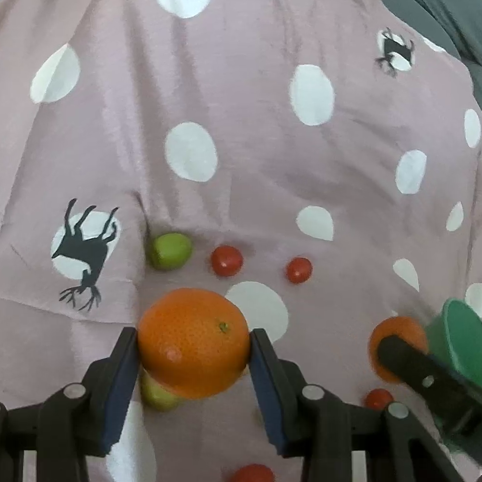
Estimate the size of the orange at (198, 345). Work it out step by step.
Actual span ≈ 4.2 cm
Edge pixels: (154, 302), (234, 381)
Span in pixels = √((234 - 154)² + (381 - 302)²) = 112 px
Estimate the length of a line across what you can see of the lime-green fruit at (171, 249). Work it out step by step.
Actual span ≈ 3.4 cm
Edge pixels: (171, 232), (171, 269)
Span in pixels = 269 - 232 = 37 px
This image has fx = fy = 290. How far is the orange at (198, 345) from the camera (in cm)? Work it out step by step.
Depth = focal length × actual span / span in pixels = 290 × 4.2 / 112 = 10.9 cm
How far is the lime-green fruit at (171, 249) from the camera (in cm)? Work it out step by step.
Depth = focal length × actual span / span in pixels = 290 × 3.4 / 37 = 26.6 cm
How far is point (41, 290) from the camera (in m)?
0.222
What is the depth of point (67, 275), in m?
0.237
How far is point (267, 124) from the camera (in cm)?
30.8
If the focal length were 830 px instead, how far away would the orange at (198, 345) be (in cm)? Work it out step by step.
Depth = focal length × actual span / span in pixels = 830 × 4.2 / 112 = 31.1 cm
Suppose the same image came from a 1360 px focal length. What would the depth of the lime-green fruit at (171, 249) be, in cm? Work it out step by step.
Depth = focal length × actual span / span in pixels = 1360 × 3.4 / 37 = 125.0 cm
